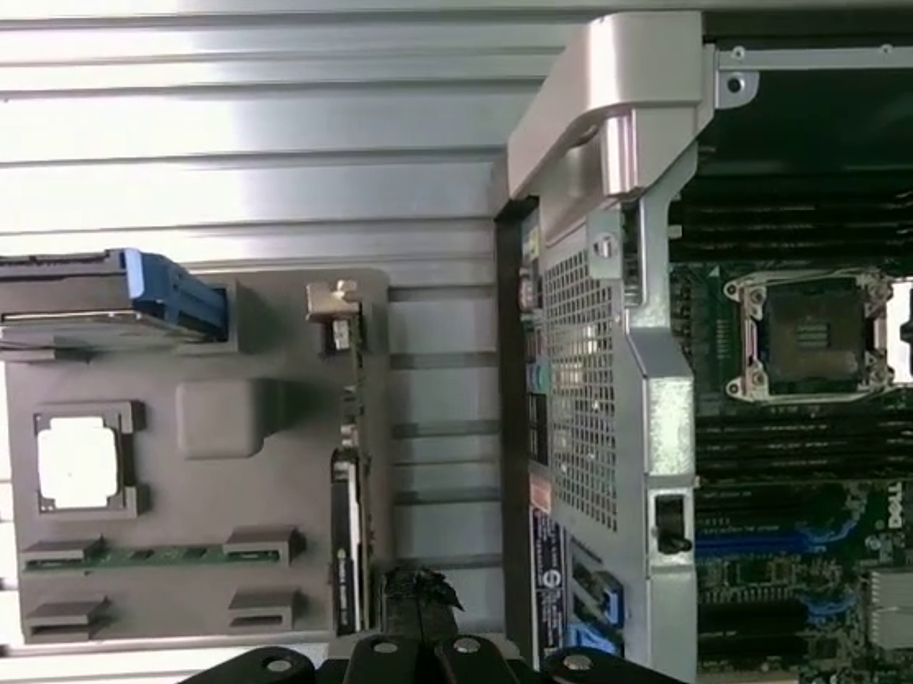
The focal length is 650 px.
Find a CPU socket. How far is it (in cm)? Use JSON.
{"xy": [823, 332], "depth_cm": 36.3}
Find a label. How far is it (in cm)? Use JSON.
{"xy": [546, 556], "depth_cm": 36.7}
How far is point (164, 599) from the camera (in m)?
0.369
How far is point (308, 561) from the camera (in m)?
0.374
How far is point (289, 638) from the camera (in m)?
0.381
